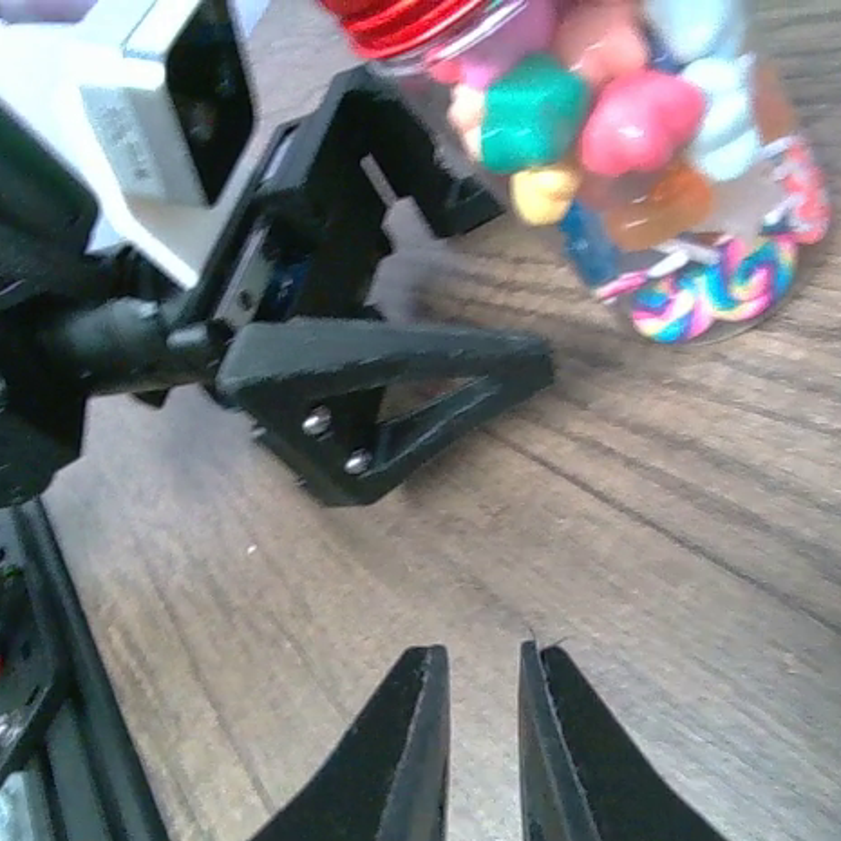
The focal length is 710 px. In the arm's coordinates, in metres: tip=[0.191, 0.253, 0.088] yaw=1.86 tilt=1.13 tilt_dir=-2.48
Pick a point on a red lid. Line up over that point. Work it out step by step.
Red lid: pixel (387, 28)
Going straight down, the gripper lands at: (709, 755)
Offset right in the image ≈ 0.006 m, after correcting for the viewing angle (in raw pixels, the point is left of the landing spot)
Offset up in the image ≈ 0.106 m
Image right, in the arm's axes = (cos(yaw), sin(yaw)) = (cos(1.86), sin(1.86)) = (-0.285, 0.958)
Image up, in the arm's axes = (-sin(yaw), cos(yaw)) = (-0.958, -0.285)
Move = offset right × image right + offset up × image up = 0.006 × (-0.285, 0.958) + 0.106 × (-0.958, -0.285) = (-0.103, -0.024) m
Goal = tip + move = (0.191, 0.253) + (-0.103, -0.024) = (0.088, 0.229) m
Distance to move = √((-0.103)² + (-0.024)²) = 0.106 m
Lined up before the move (within 0.02 m)? 0.106 ≥ 0.02, so no
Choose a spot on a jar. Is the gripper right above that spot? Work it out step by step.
Jar: pixel (628, 125)
Going straight down, the gripper lands at: (709, 755)
Offset right in the image ≈ 0.032 m, after correcting for the viewing angle (in raw pixels, the point is left of the landing spot)
Offset up in the image ≈ 0.100 m
Image right, in the arm's axes = (cos(yaw), sin(yaw)) = (cos(1.86), sin(1.86)) = (-0.285, 0.958)
Image up, in the arm's axes = (-sin(yaw), cos(yaw)) = (-0.958, -0.285)
Move = offset right × image right + offset up × image up = 0.032 × (-0.285, 0.958) + 0.100 × (-0.958, -0.285) = (-0.105, 0.002) m
Goal = tip + move = (0.191, 0.253) + (-0.105, 0.002) = (0.086, 0.255) m
Distance to move = √((-0.105)² + 0.002²) = 0.105 m
Lined up (within 0.02 m)? 0.105 ≥ 0.02, so no
